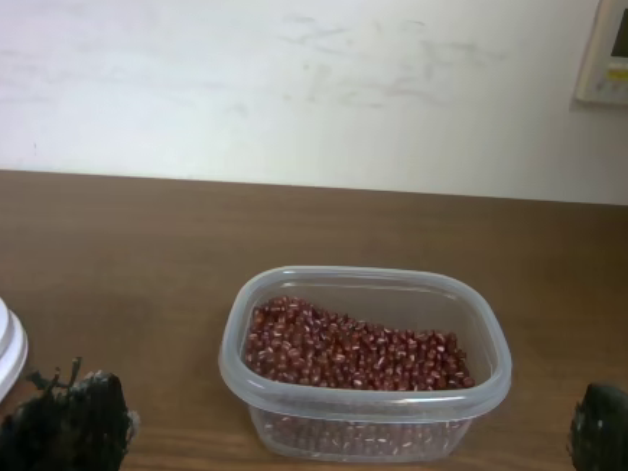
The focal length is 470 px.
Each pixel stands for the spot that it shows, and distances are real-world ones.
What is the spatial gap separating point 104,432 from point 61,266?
1.345ft

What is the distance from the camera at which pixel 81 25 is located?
22.00 inches

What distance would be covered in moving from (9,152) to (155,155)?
0.615ft

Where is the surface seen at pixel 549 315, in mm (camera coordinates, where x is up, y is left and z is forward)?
(-73, -214, 408)

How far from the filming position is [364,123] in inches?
23.47

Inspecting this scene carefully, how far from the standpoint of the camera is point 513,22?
20.78 inches

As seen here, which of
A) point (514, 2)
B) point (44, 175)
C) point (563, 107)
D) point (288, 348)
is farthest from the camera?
point (44, 175)

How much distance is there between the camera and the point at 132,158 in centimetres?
63.6

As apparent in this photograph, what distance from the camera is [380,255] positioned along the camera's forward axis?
19.27 inches

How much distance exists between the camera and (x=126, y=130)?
24.32 inches

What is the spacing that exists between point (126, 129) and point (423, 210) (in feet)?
1.288

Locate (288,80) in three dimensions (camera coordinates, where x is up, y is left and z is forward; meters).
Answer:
(0.190, 0.030, 0.576)

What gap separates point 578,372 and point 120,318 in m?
0.363

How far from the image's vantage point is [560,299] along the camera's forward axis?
43.1cm

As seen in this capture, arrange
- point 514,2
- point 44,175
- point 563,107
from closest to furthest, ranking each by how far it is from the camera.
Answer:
point 514,2, point 563,107, point 44,175

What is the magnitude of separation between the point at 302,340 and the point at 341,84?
1.258 feet

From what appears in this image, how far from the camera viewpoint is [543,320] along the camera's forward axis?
40.3 centimetres

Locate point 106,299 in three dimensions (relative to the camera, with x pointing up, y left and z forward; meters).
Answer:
(-0.054, 0.173, 0.410)

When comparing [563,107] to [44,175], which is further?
[44,175]

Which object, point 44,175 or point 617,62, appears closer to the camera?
point 617,62

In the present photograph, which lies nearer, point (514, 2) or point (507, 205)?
point (514, 2)

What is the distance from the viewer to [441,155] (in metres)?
0.611

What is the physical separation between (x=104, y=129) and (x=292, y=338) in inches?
18.15
